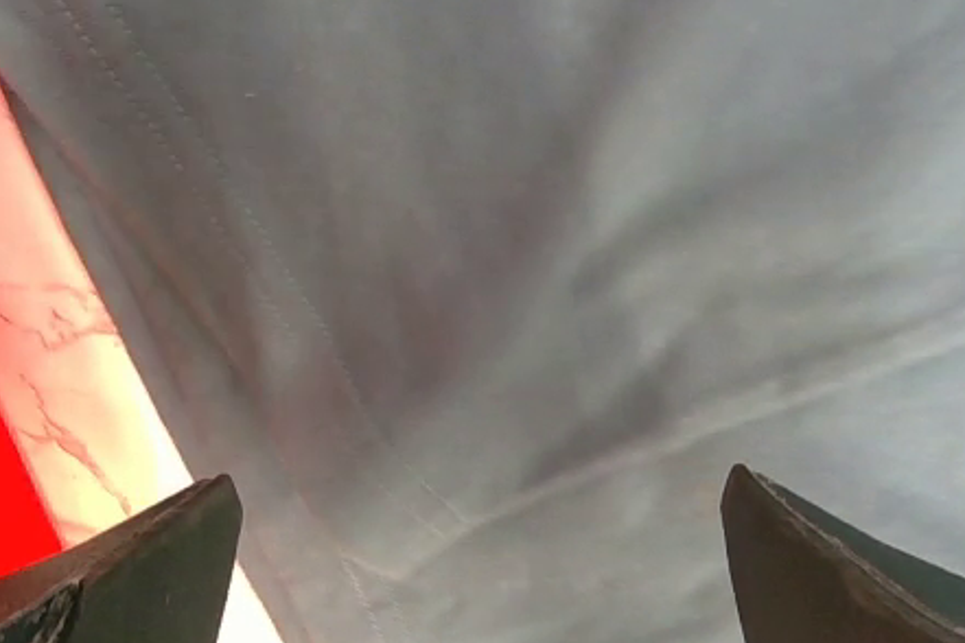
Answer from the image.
Query: What's the horizontal offset of the cloth at <508, 195> from the tool tip in this view in cm? Return JSON. Count left as positive.
Result: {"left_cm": -0.6}
Query: if the hand moves 8 cm straight ahead, does it still fall short of the cloth at <508, 195>
Return JSON.
Result: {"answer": false}
